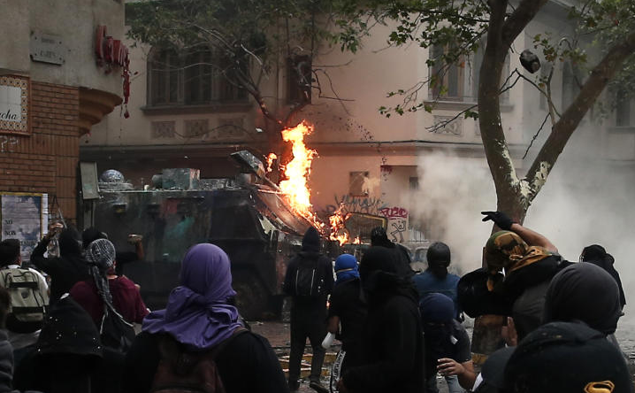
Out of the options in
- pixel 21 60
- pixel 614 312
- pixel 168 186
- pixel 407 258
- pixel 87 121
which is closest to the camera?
pixel 614 312

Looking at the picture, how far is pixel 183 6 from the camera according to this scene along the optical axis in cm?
2486

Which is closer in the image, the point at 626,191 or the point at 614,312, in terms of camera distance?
the point at 614,312

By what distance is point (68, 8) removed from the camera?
473 inches

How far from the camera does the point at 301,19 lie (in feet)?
79.1

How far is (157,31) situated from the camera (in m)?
24.1

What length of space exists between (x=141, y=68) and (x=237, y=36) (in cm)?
421

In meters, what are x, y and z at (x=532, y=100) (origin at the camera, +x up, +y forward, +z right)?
(2.55, 24.90, 5.72)

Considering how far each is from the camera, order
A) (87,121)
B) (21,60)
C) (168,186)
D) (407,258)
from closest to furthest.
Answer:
(407,258) → (21,60) → (87,121) → (168,186)

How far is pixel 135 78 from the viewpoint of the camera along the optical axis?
27076mm

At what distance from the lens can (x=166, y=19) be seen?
23985mm

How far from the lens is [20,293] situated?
5.89 m

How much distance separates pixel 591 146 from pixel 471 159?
5461mm

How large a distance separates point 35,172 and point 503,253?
856 cm

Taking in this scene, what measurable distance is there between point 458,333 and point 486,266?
864 mm

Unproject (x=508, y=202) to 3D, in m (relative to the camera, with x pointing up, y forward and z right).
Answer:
(-0.07, 11.04, 2.25)

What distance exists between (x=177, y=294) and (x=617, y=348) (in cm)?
173

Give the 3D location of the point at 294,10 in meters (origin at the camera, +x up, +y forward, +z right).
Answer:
(4.71, 23.38, -0.57)

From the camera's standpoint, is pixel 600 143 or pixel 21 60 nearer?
pixel 21 60

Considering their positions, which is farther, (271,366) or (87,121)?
(87,121)

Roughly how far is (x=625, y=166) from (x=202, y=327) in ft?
87.9

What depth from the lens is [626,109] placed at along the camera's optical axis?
93.4 ft

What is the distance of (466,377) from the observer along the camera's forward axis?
485 cm
